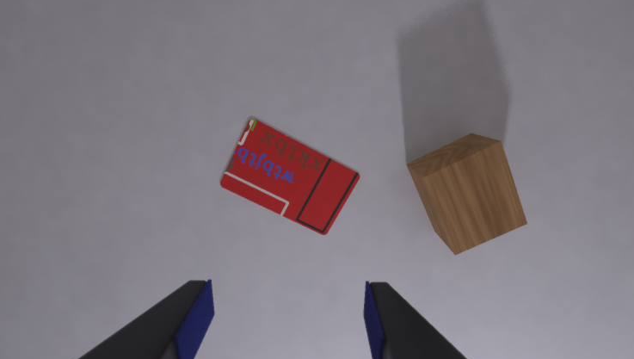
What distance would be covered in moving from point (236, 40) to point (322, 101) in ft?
0.210

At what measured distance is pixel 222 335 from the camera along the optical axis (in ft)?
0.848

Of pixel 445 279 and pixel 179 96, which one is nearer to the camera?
pixel 179 96

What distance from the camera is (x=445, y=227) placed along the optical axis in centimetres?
19.5

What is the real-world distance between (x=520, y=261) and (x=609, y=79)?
0.459ft

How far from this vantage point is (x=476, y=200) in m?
0.190

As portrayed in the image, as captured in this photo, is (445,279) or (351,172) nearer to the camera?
(351,172)

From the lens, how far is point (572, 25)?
198 mm

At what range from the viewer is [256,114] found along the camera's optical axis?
8.29 inches

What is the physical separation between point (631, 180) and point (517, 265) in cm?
10.1

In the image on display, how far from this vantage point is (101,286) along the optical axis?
24.4cm

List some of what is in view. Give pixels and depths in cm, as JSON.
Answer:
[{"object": "card", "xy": [288, 177], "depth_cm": 22.2}, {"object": "block", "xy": [468, 192], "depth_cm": 18.9}]

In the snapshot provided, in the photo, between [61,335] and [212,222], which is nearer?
[212,222]

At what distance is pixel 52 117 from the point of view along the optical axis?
0.688ft

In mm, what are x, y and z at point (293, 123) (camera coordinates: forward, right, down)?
(213, -15, -38)

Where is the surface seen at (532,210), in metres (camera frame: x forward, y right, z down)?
(0.232, 0.162, 0.023)

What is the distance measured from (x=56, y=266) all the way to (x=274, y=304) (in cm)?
16.8

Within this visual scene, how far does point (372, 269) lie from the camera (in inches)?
9.58
